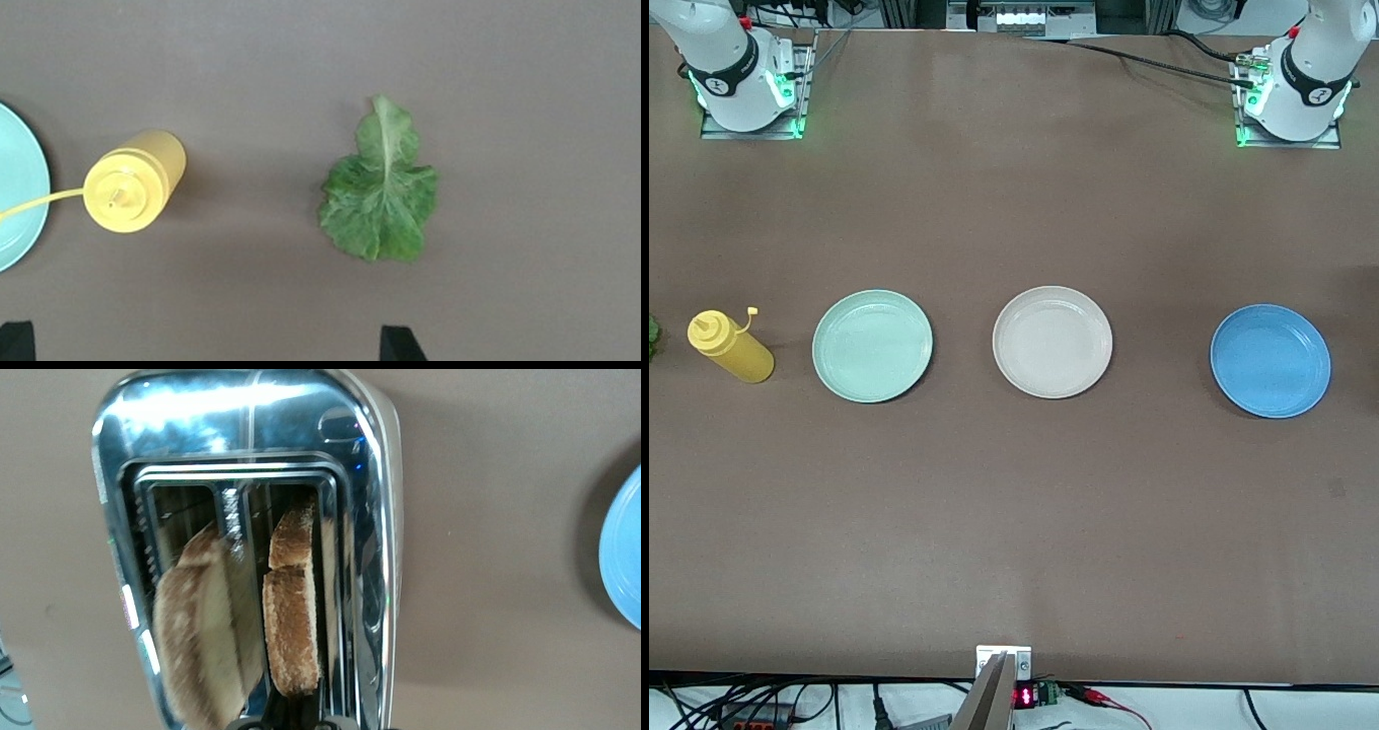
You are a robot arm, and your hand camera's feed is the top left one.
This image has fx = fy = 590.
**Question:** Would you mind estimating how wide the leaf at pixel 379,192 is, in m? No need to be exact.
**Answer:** 0.11 m

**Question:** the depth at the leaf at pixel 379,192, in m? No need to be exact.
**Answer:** 0.59 m

